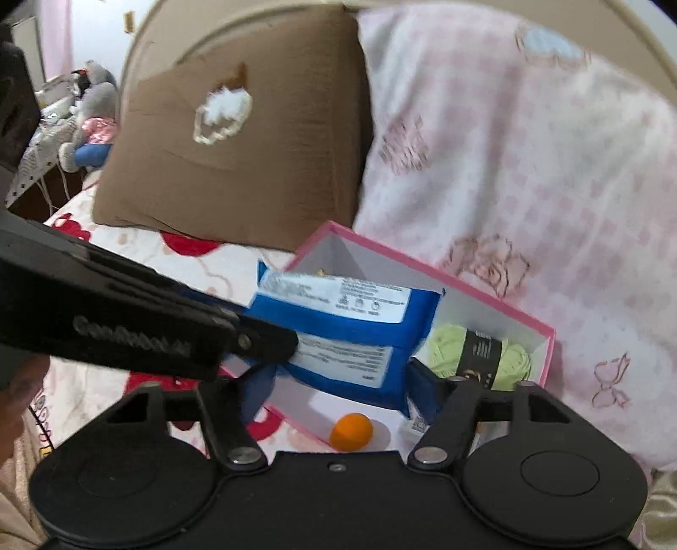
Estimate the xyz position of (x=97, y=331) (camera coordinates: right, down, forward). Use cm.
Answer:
(-6.4, 1.0, 6.6)

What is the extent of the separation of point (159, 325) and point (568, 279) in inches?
13.62

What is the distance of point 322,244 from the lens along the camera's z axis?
0.37 meters

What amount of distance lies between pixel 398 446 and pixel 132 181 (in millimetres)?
633

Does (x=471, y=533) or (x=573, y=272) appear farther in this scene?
(x=573, y=272)

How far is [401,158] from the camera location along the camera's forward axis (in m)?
0.32

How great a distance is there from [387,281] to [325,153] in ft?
0.59

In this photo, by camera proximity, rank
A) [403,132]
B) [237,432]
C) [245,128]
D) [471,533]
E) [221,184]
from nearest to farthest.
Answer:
[471,533] < [237,432] < [403,132] < [245,128] < [221,184]

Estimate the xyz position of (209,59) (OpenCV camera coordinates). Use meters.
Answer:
(-0.223, -0.410, 0.404)

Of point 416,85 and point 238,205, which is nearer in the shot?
point 416,85

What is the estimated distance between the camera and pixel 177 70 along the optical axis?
468 millimetres

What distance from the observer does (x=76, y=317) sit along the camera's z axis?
0.06 meters

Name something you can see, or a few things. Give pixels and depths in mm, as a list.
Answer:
- green yarn ball (478, 351): 296 mm
- pack (343, 334): 158 mm
- small orange ball (351, 432): 298 mm

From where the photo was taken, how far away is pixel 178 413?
79 millimetres

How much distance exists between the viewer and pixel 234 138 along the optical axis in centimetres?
39.1

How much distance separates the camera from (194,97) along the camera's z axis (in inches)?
16.60

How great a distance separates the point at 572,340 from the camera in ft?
0.89

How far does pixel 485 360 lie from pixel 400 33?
0.36 meters
